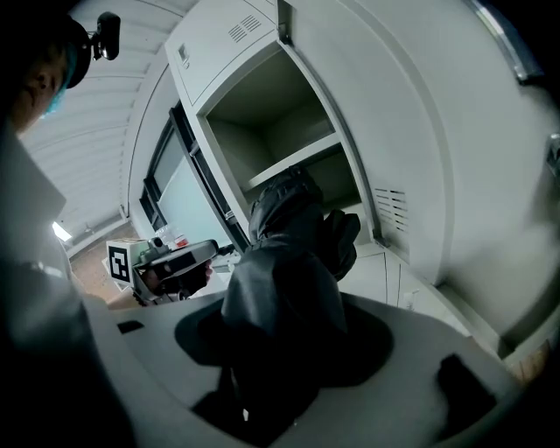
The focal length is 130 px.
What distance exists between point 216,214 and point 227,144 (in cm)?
113.4

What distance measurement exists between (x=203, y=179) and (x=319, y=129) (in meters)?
1.228

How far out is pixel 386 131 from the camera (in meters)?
0.099

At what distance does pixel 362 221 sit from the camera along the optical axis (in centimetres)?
30.7

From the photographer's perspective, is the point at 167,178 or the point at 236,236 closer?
the point at 236,236

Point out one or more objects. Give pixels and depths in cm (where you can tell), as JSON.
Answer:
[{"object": "folded umbrella", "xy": [284, 254]}, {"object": "open locker", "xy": [262, 132], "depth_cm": 57.9}]

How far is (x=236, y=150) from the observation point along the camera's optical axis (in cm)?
37.3

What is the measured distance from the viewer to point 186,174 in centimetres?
139.0

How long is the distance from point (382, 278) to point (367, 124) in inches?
11.79

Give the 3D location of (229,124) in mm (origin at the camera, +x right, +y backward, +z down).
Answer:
(-167, -357, -323)

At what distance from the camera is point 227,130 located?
13.52 inches

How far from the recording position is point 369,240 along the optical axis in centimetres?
23.2

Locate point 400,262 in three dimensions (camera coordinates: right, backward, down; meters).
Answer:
(0.176, -0.152, 0.057)

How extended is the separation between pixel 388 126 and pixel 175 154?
7.212 feet

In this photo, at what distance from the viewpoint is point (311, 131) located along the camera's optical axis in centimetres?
51.8

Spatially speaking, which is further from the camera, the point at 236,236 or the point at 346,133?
the point at 236,236

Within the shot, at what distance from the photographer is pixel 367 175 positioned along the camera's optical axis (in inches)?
7.11

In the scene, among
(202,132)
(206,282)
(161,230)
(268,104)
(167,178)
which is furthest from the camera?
(167,178)
